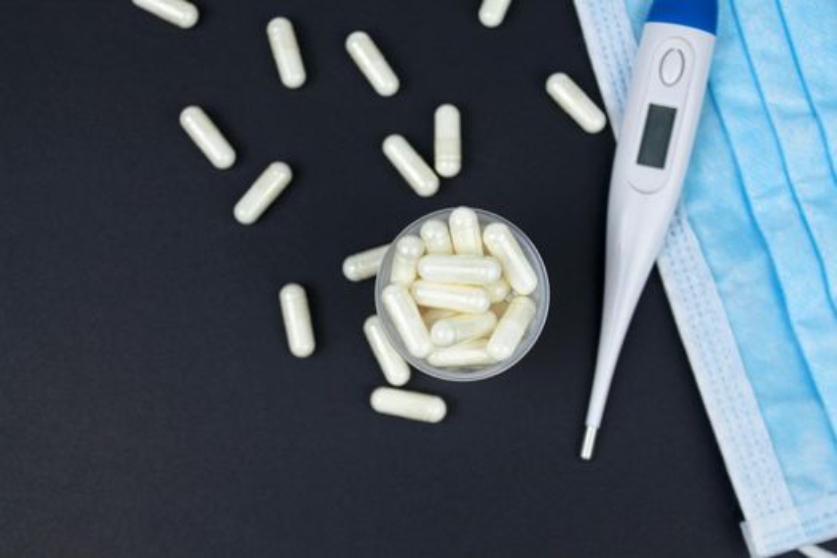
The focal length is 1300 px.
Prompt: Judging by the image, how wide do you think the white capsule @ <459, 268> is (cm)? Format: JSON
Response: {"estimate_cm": 0.6}

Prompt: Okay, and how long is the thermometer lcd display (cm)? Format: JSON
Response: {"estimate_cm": 1.5}

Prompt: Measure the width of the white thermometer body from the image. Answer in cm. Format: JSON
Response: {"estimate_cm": 1.7}

